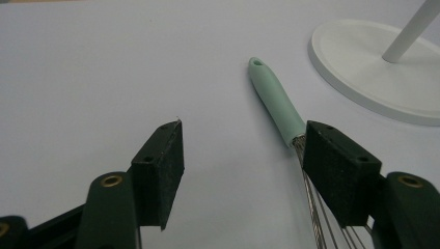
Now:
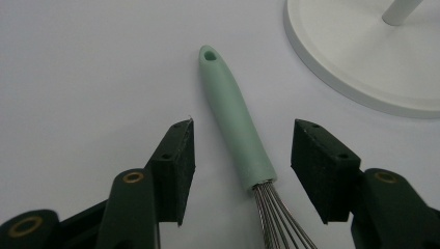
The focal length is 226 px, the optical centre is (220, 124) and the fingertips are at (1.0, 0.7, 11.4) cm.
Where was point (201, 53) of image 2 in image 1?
[251, 61]
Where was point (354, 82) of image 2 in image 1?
[364, 93]
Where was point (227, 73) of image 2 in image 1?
[272, 72]
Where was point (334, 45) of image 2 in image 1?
[348, 69]
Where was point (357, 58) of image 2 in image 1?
[365, 79]
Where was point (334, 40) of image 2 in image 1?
[347, 66]
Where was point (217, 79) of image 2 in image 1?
[264, 75]
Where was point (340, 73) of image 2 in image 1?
[354, 86]
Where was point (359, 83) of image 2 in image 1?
[368, 94]
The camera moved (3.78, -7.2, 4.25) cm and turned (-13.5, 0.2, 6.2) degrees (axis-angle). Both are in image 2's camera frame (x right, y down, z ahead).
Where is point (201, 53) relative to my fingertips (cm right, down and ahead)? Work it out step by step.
Match in image 1: (251, 61)
Lens distortion: small
Corrected for the turn = (251, 61) rotated by (13.5, -0.2, -6.2) degrees = (243, -5)
Parallax in y = -5 - 53 = -58 px
Pixels from centre = -5 - 124 = -129 px
Depth = (focal length × move down - pixels from centre × move ahead) / parallax = (226 × (-7.2) - (-129) × 4.25) / (-58) = (-1627.2 - (-548.25)) / (-58) = -1078.95 / (-58) = 18.6 cm
Right of the camera = (x - centre x) × depth / focal length = (201 - 220) × 18.6 / 226 = -1.6 cm
Down from the camera = (y - centre y) × depth / focal length = (53 - 124) × 18.6 / 226 = -5.8 cm
From the fingertips = (right, down, depth) - fingertips = (-1.6, -5.8, 18.6) - (1.0, 0.7, 11.4) = (-2.6, -6.5, 7.2) cm
Would the fingertips close on that exact spot? no
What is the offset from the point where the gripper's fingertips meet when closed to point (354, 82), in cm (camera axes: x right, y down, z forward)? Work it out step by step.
Match in image 1: (364, 93)
Lens distortion: small
Corrected for the turn = (364, 93) rotated by (13.5, -0.2, -6.2) degrees = (366, 19)
Parallax in y = 19 - 82 = -63 px
Pixels from centre = 19 - 124 = -105 px
Depth = (focal length × move down - pixels from centre × move ahead) / parallax = (226 × (-7.2) - (-105) × 4.25) / (-63) = (-1627.2 - (-446.25)) / (-63) = -1180.95 / (-63) = 18.7 cm
Right of the camera = (x - centre x) × depth / focal length = (354 - 220) × 18.7 / 226 = 11.1 cm
Down from the camera = (y - centre y) × depth / focal length = (82 - 124) × 18.7 / 226 = -3.5 cm
From the fingertips = (right, down, depth) - fingertips = (11.1, -3.5, 18.7) - (1.0, 0.7, 11.4) = (10.1, -4.2, 7.3) cm
Would the fingertips close on that exact spot? no
